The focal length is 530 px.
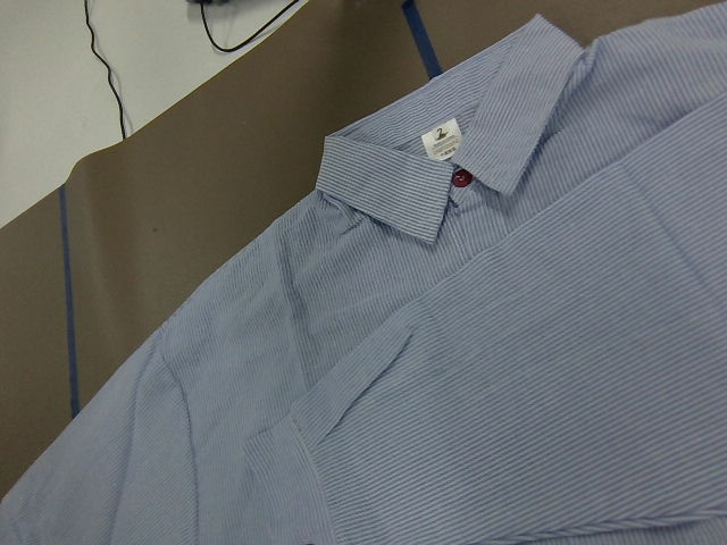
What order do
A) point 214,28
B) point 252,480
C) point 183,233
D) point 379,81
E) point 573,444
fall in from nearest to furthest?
point 573,444, point 252,480, point 379,81, point 183,233, point 214,28

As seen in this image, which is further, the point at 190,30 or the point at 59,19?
the point at 59,19

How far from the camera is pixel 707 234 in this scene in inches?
10.44

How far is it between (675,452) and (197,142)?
0.42m

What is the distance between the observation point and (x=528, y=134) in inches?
12.47

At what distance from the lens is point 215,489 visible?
1.228 feet

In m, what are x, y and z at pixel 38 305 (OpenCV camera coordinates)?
(-0.329, 0.035, 0.527)

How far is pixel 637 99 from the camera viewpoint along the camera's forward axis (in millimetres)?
299

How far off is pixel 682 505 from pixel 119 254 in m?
0.46

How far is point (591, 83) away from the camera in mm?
309

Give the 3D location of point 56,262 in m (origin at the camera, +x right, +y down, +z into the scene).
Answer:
(-0.312, -0.008, 0.530)

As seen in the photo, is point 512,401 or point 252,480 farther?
point 252,480

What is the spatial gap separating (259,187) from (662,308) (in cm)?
29.7

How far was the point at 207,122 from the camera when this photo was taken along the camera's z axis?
1.547 ft

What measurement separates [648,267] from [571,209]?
2.02 inches

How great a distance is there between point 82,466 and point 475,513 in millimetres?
335

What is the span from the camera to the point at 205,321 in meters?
0.41

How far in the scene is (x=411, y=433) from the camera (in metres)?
0.32

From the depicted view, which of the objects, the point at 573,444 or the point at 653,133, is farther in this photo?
the point at 653,133

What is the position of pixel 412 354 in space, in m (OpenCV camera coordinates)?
(0.030, 0.052, 0.326)

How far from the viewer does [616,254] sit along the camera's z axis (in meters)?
0.28

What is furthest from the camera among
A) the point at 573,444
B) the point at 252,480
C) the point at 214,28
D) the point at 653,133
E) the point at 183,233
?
the point at 214,28

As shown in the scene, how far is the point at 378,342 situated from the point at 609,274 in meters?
0.14
